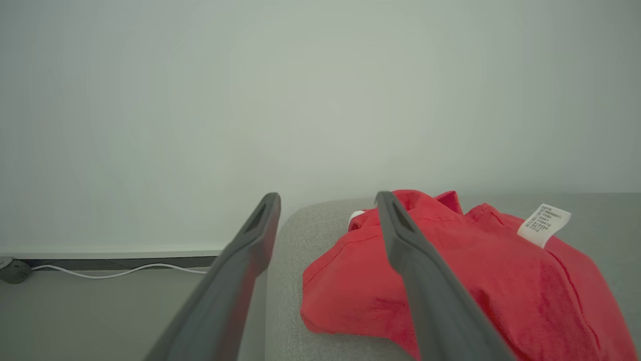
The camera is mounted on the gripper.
Range to pixel (370,139)?
[1] 18 in
[2] 35 in
1
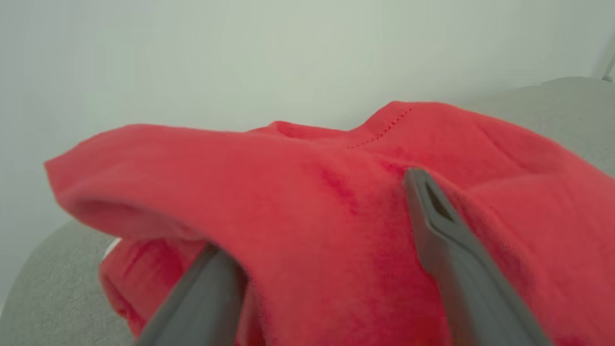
Range to pixel (490,43)?
[1] 4 in
[2] 7 in
[3] 21 in
[4] 13 in
3
